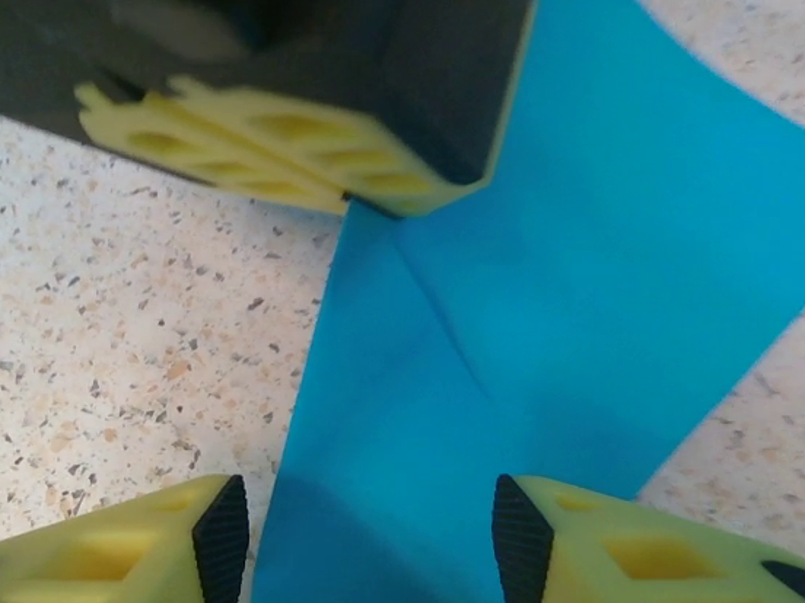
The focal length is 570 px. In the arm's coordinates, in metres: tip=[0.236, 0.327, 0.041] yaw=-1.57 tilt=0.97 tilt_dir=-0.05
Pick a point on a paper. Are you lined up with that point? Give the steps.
Paper: at (550, 303)
Going straight down, the gripper lands at: (359, 528)
Error right in the image ≈ 0.048 m
Error up in the image ≈ 0.052 m
Image right, in the arm's axes = (cos(yaw), sin(yaw)) = (cos(-1.57), sin(-1.57)) = (0.001, -1.000)
Image up, in the arm's axes = (-sin(yaw), cos(yaw)) = (1.000, 0.001)
Move = error right × image right + error up × image up = 0.048 × (0.001, -1.000) + 0.052 × (1.000, 0.001) = (0.052, -0.048) m
Goal = tip + move = (0.236, 0.327) + (0.052, -0.048) = (0.288, 0.279) m
Length of the move = √(0.052² + (-0.048)²) = 0.071 m
Lined up (within 0.02 m)? 0.071 ≥ 0.02, so no
